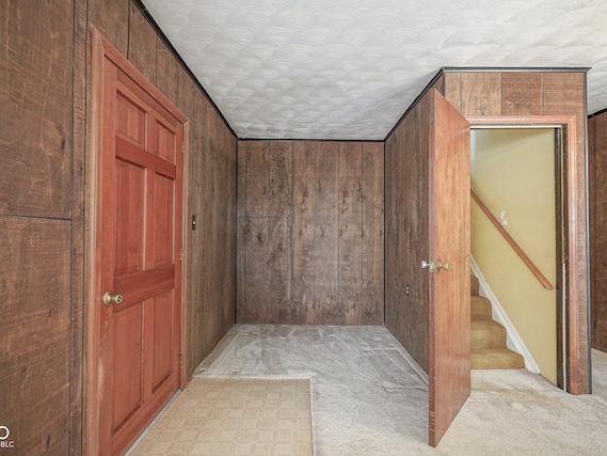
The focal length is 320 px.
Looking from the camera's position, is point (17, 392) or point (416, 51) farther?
point (416, 51)

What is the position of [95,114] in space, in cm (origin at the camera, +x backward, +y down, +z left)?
(-138, -48, 89)

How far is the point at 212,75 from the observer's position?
2524mm

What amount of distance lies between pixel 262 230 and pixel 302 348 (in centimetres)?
162

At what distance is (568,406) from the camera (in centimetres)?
213

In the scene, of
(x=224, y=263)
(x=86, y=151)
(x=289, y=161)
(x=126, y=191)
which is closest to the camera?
(x=86, y=151)

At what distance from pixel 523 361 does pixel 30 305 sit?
337 centimetres

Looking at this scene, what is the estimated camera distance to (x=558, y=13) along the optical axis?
1.76 m

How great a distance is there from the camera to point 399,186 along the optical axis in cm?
356

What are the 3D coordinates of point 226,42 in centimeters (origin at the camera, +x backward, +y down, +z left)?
(-206, -119, 49)

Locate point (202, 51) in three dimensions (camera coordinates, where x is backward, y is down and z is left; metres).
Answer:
(-2.18, -1.19, 0.69)

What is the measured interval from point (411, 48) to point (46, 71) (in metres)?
1.98

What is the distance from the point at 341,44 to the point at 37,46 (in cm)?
161

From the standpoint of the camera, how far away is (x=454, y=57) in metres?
2.21

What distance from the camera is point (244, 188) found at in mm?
4229

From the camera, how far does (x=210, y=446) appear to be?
5.74 ft

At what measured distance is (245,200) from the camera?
4221 mm

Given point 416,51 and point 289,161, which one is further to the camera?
point 289,161

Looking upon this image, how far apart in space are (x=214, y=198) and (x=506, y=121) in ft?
8.51

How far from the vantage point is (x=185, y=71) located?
2369mm

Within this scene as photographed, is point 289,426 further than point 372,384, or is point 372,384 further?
point 372,384

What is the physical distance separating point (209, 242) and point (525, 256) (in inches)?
110

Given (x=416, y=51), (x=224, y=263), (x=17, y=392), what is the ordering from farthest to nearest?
(x=224, y=263), (x=416, y=51), (x=17, y=392)
